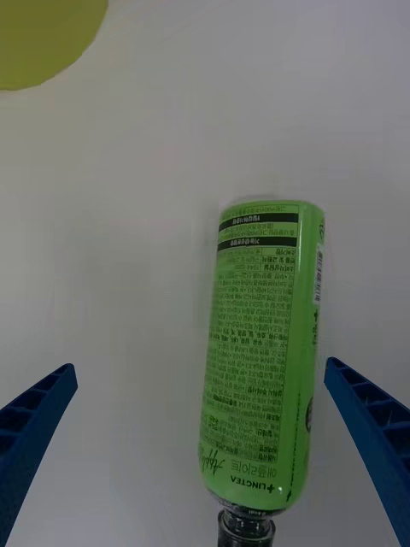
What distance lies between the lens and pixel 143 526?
21.6 centimetres

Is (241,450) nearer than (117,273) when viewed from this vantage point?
Yes

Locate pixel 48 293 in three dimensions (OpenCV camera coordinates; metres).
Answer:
(-0.111, 0.013, 0.238)

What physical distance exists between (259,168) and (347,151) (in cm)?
6.4

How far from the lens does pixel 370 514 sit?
0.202 metres

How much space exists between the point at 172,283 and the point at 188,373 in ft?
0.203

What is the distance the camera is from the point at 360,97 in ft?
0.801

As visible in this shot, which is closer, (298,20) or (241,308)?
(241,308)

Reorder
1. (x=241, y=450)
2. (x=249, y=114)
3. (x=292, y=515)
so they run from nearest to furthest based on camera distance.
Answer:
1. (x=241, y=450)
2. (x=292, y=515)
3. (x=249, y=114)

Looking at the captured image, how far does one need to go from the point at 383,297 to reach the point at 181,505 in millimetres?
190

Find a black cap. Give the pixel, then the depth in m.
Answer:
(245, 531), 0.179 m

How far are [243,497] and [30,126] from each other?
0.287 m

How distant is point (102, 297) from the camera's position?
23.6cm

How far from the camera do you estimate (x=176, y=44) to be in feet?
0.854

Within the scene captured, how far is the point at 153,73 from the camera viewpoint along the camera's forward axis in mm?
258

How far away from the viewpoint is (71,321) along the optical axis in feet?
0.769

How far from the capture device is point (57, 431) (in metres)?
0.225

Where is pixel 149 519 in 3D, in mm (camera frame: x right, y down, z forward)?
(-36, 159, 217)
